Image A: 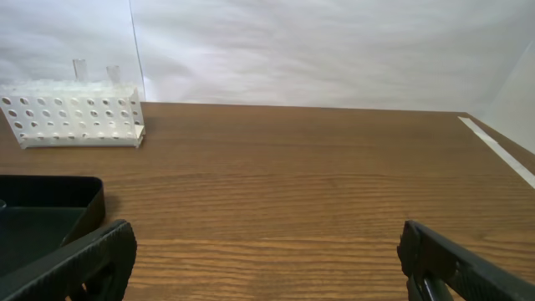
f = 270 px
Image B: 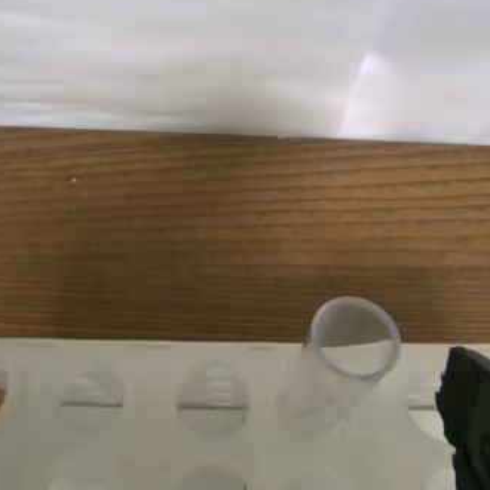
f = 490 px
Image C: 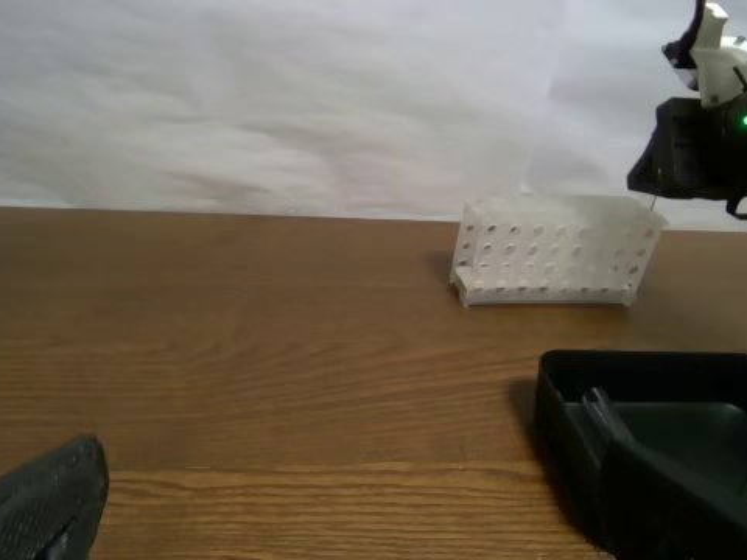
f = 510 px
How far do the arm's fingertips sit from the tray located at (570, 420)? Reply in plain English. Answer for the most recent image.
It's 24.3 cm.
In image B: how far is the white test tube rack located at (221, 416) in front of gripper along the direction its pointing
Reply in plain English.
That'd be 1.1 cm.
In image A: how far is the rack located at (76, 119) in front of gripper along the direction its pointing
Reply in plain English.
I'd say 28.6 cm.
